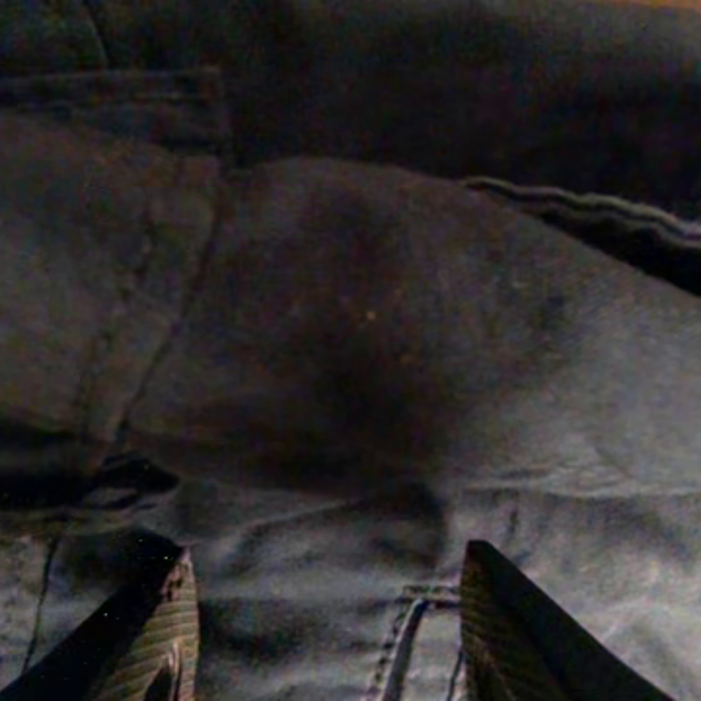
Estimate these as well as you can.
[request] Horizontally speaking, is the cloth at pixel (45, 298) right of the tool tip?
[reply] nope
